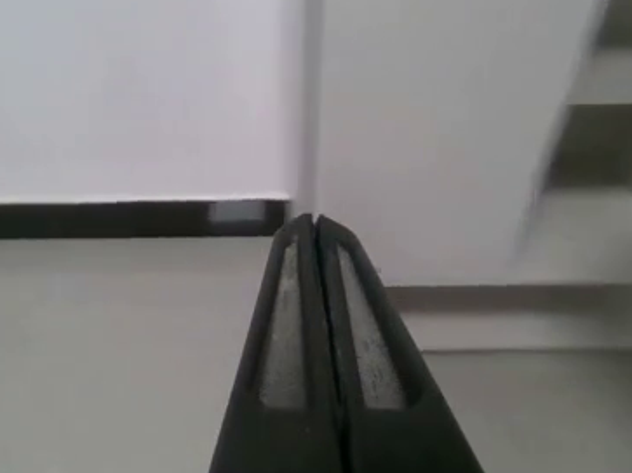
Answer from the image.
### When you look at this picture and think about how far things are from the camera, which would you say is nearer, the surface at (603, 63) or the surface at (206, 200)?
surface at (603, 63)

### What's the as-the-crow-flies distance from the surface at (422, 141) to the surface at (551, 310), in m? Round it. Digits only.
0.37

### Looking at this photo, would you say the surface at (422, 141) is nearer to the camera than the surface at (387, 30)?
No.

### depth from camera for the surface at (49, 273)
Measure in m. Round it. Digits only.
0.77

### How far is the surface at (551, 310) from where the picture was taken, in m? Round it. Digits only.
0.77

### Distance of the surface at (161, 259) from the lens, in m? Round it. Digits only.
0.80

